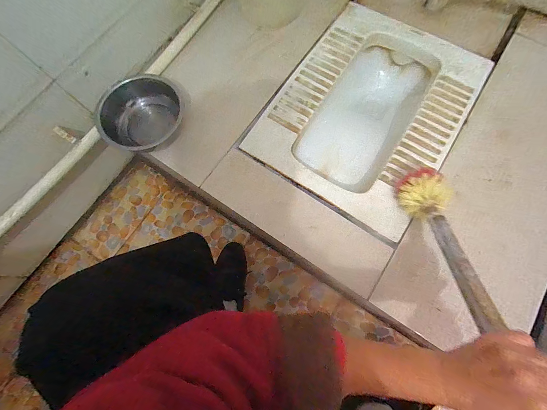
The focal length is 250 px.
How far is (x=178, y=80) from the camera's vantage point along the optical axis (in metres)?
0.598

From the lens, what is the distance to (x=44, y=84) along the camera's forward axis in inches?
19.40

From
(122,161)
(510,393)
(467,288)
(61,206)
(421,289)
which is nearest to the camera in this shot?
(510,393)

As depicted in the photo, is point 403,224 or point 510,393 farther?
point 403,224

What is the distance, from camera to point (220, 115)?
0.600 m

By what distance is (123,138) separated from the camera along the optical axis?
0.581m

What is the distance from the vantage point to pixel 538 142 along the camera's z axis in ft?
1.843

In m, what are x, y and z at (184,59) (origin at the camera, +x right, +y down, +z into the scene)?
(-0.234, -0.382, 0.646)

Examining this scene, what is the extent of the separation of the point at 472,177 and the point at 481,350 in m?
0.413

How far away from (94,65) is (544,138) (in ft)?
3.379

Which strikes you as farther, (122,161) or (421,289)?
(122,161)

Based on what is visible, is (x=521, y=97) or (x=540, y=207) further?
(x=521, y=97)

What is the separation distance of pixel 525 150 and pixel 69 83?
100.8cm

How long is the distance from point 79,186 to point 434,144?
0.898 meters

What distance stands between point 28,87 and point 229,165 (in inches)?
15.54

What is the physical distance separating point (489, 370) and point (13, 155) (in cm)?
89.7

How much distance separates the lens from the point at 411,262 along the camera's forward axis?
496 mm

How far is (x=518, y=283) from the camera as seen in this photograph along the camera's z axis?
477 millimetres

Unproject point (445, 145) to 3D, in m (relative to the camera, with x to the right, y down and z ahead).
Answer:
(0.390, -0.135, 0.559)

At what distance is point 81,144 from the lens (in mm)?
557

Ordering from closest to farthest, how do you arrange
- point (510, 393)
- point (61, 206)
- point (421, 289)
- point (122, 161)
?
point (510, 393) → point (421, 289) → point (61, 206) → point (122, 161)

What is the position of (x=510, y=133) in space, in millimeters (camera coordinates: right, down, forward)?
(548, -165, 571)

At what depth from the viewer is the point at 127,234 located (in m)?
0.729
